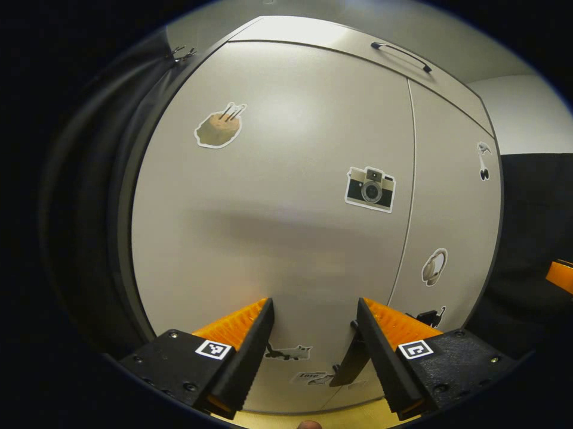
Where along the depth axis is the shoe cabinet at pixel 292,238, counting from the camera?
141 millimeters.
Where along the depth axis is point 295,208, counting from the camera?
141 millimeters.
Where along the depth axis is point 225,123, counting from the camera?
135 millimeters.
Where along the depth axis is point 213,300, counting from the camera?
136 millimeters.
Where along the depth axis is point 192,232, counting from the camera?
134 millimeters.
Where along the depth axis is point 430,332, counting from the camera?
65 millimeters.
